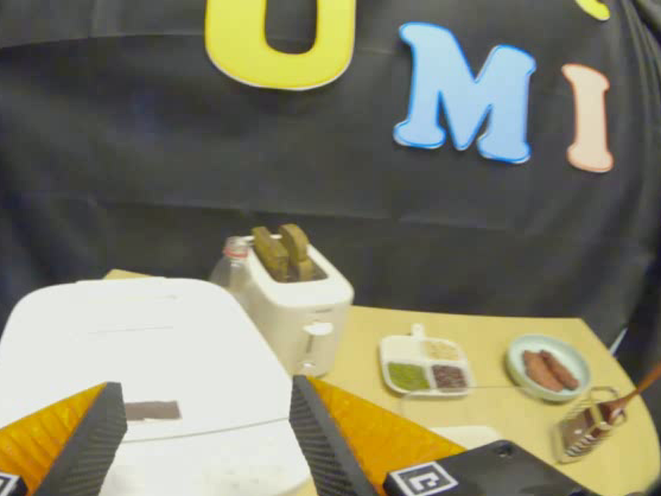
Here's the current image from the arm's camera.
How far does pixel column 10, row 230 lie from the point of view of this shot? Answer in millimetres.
720
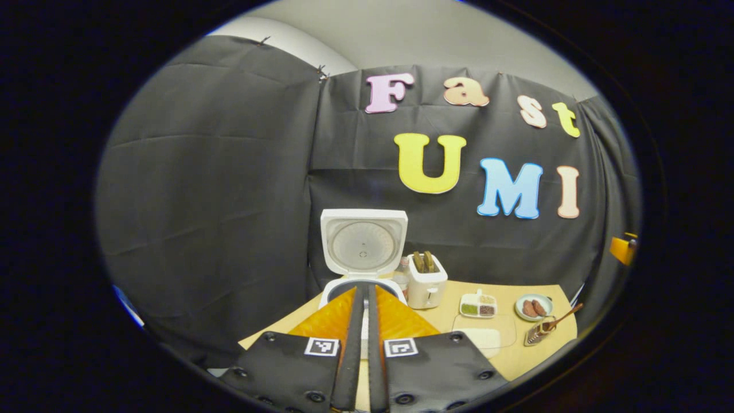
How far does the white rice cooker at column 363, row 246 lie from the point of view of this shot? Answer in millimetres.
607
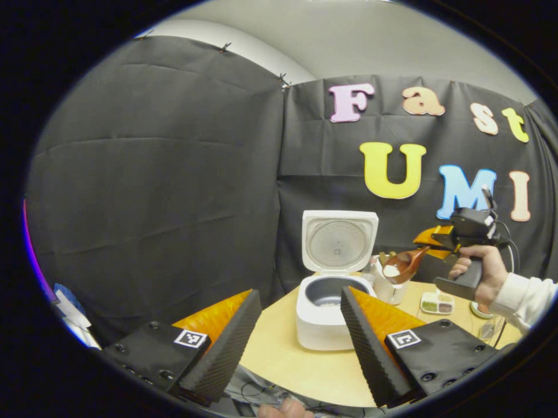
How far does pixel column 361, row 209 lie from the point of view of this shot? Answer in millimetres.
998
